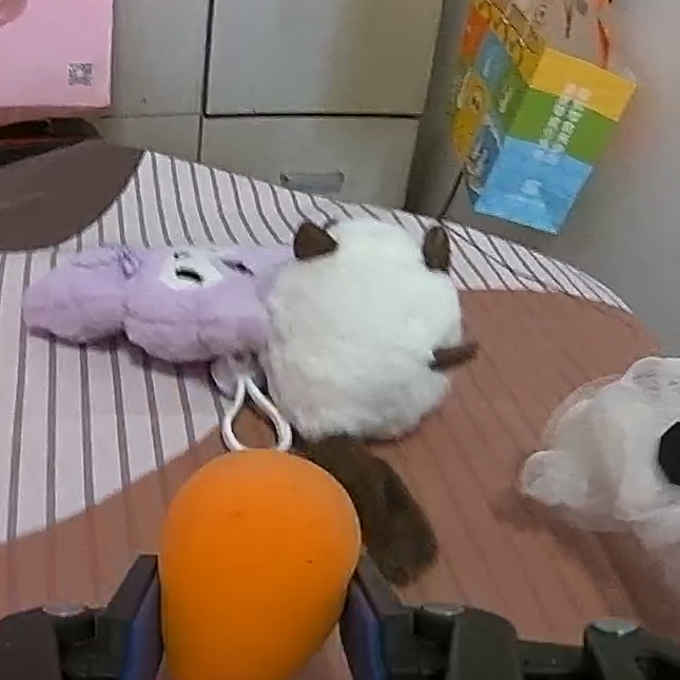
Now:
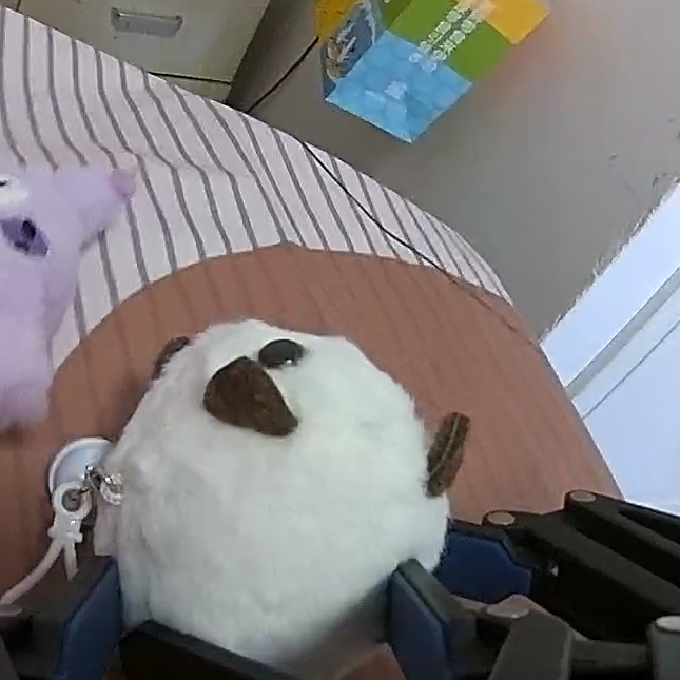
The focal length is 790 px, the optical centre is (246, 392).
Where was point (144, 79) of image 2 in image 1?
[311, 199]
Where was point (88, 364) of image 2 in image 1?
hidden
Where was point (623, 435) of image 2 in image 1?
out of view
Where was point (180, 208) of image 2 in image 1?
hidden
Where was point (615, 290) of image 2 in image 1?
out of view
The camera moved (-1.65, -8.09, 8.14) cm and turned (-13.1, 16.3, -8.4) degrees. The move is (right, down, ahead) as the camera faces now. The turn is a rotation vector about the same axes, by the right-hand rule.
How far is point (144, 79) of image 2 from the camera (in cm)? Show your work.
Match in image 1: (311, 199)
Lens distortion: too large to triangulate
Estimated depth ≈ 36.9 cm
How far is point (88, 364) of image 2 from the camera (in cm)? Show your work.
Match in image 1: hidden, so can't triangulate
Estimated depth ≈ 22.6 cm
